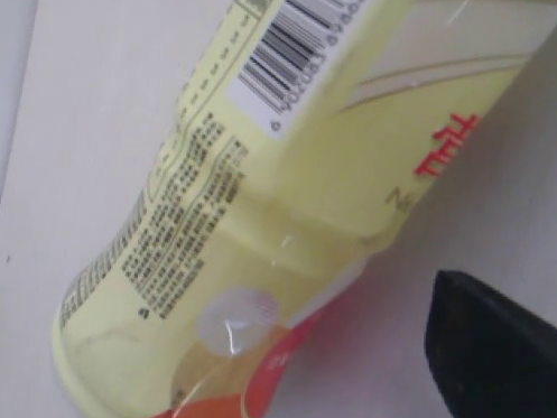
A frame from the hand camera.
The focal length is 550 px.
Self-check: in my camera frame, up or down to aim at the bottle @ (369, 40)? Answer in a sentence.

In the gripper's camera frame, the direction toward the bottle is up.

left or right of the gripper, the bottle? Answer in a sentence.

Relative to the gripper, the bottle is on the right.

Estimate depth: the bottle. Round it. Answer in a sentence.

Relative to the camera, the bottle sits at a depth of 10 cm.

